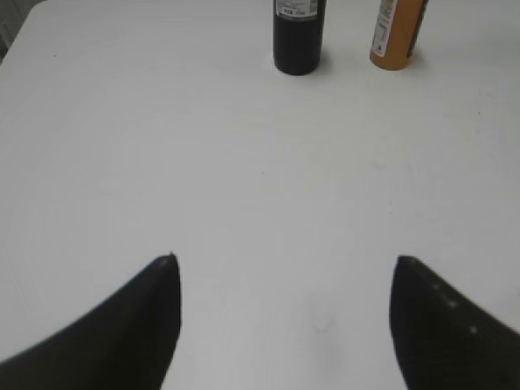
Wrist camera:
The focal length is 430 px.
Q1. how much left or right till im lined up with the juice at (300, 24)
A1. Something like 0.020 meters to the right.

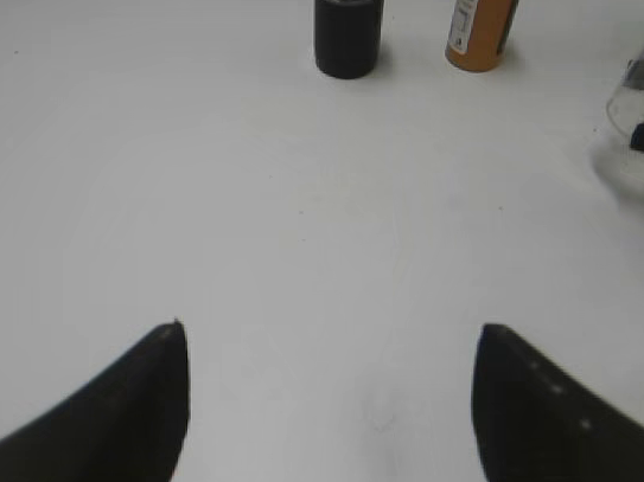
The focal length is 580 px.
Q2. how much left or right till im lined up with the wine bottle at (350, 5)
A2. Something like 0.020 meters to the right.

